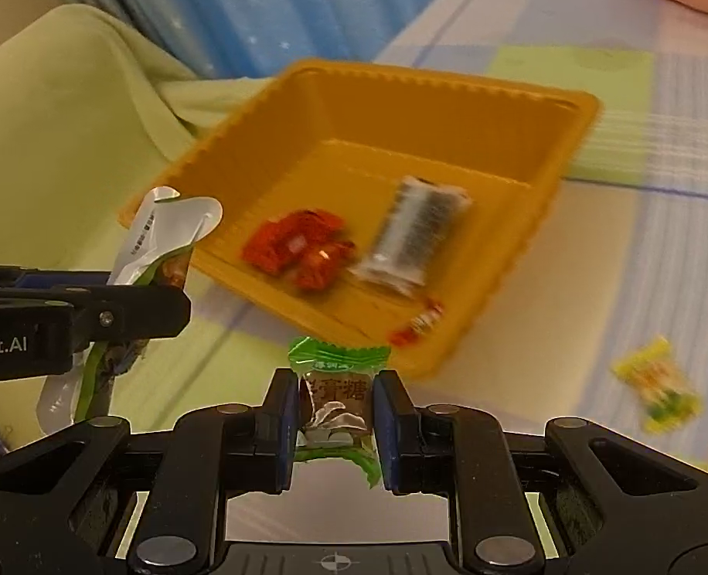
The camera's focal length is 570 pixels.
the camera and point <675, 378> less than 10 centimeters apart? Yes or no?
no
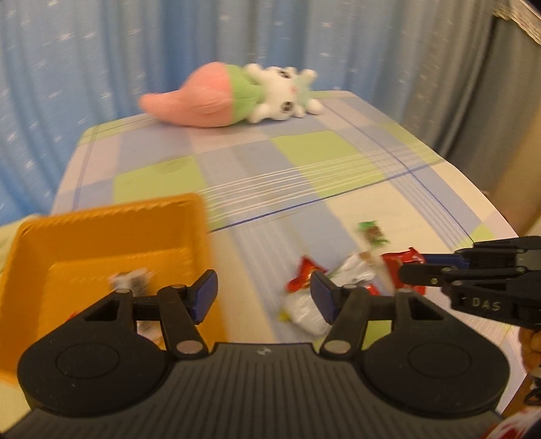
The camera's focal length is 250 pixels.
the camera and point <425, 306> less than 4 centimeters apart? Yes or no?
no
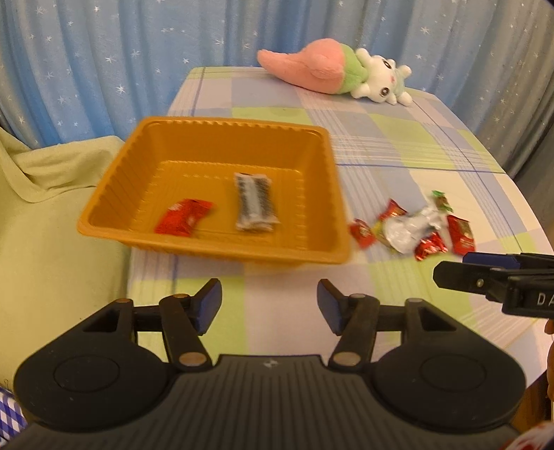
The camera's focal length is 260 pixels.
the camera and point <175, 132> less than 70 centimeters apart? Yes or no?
yes
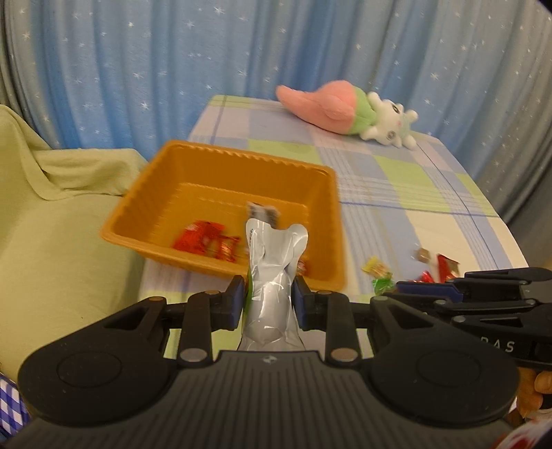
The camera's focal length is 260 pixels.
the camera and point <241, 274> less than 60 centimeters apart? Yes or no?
yes
